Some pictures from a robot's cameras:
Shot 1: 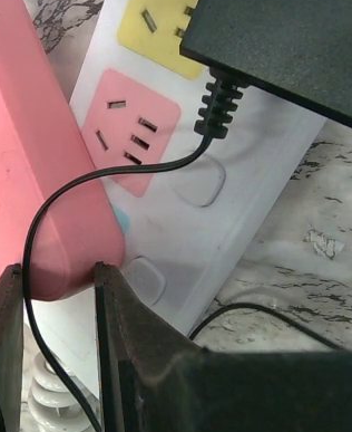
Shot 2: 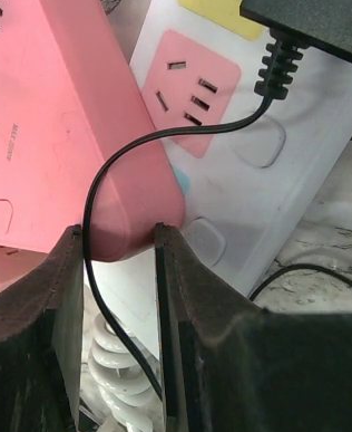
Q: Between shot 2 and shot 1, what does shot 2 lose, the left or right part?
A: Right
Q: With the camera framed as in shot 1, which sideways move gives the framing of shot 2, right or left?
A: Left
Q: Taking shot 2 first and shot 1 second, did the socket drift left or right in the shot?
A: Left
